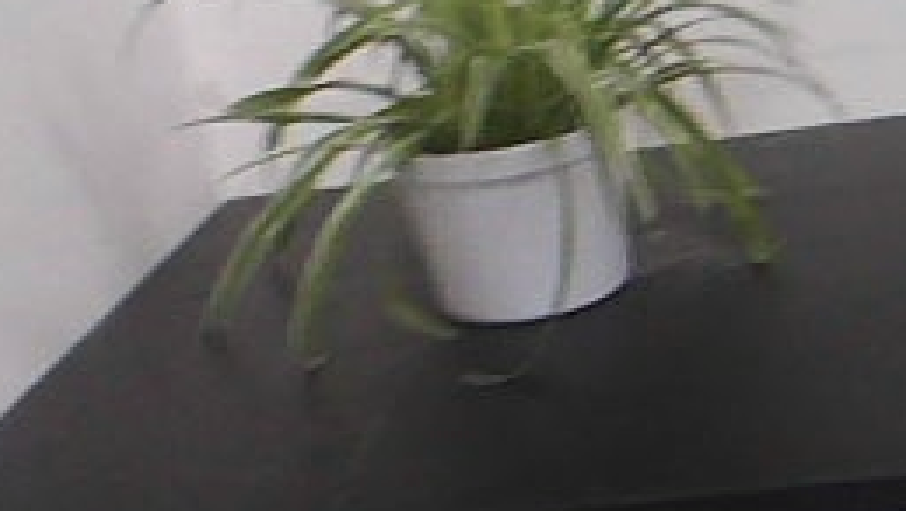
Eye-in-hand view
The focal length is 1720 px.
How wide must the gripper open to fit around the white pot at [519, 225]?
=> about 14.0 cm
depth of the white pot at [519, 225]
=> about 115.9 cm
